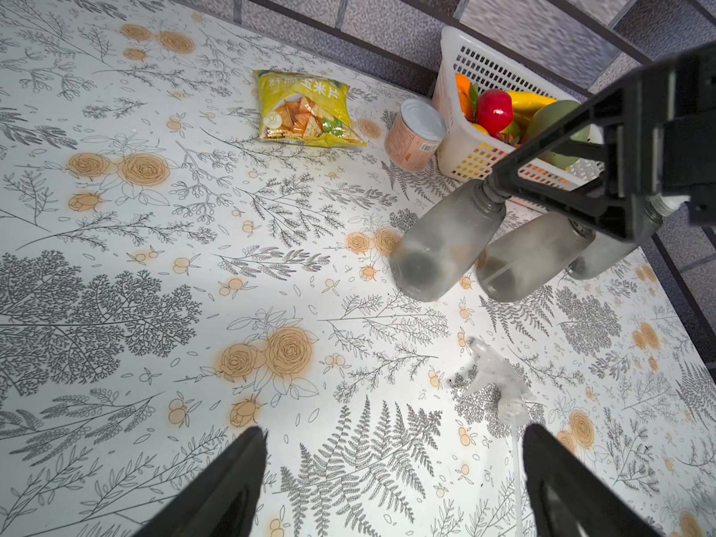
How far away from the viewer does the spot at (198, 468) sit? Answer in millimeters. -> 229 millimetres
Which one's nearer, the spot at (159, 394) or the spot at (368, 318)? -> the spot at (159, 394)
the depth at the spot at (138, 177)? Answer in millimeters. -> 315 millimetres
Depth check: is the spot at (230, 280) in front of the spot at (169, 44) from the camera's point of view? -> yep
